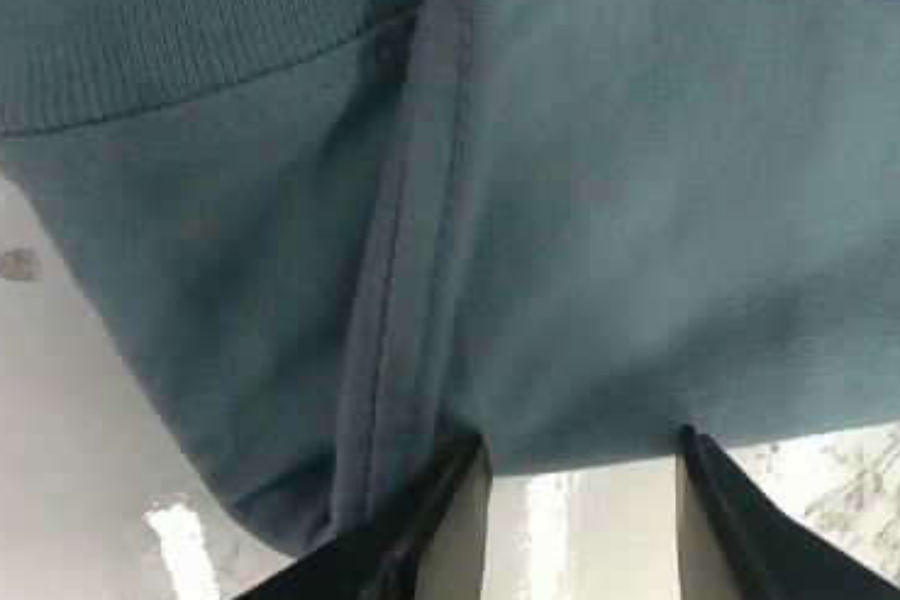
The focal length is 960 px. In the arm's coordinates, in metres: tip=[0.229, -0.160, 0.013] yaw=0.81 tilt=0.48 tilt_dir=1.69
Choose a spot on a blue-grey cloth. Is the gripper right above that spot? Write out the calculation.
Blue-grey cloth: at (567, 106)
Going straight down, the gripper lands at: (571, 455)
Error right in the picture ≈ -0.001 m
Error up in the picture ≈ 0.058 m
Picture right, in the arm's axes = (cos(yaw), sin(yaw)) = (cos(0.81), sin(0.81)) = (0.689, 0.724)
Picture up, in the arm's axes = (-sin(yaw), cos(yaw)) = (-0.724, 0.689)
Move = error right × picture right + error up × picture up = -0.001 × (0.689, 0.724) + 0.058 × (-0.724, 0.689) = (-0.043, 0.039) m
Goal = tip + move = (0.229, -0.160) + (-0.043, 0.039) = (0.186, -0.121) m
Length of the move = √((-0.043)² + 0.039²) = 0.058 m
Lined up (within 0.02 m)? 0.058 ≥ 0.02, so no
